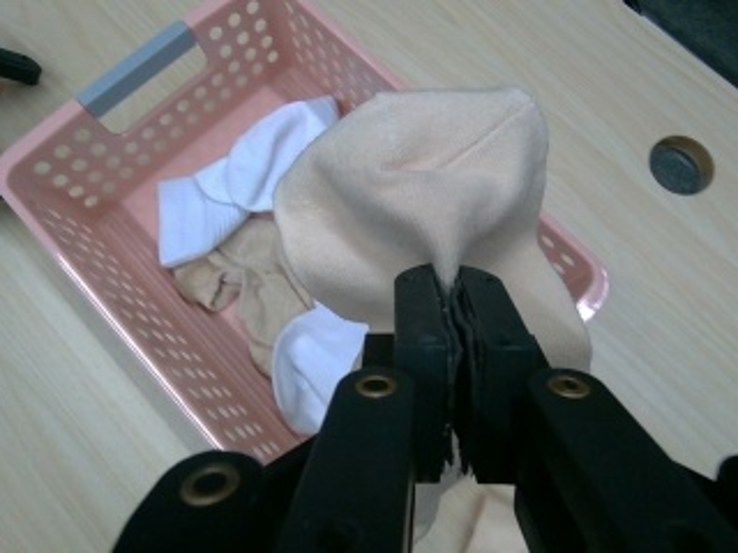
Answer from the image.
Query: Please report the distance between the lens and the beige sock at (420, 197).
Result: It's about 11.0 cm away.
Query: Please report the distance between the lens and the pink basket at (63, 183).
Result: It's about 32.5 cm away.
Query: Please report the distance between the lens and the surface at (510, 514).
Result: It's about 30.9 cm away.
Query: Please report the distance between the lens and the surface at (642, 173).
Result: It's about 35.9 cm away.
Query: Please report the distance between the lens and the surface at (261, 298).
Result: It's about 33.7 cm away.
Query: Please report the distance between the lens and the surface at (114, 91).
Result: It's about 30.7 cm away.
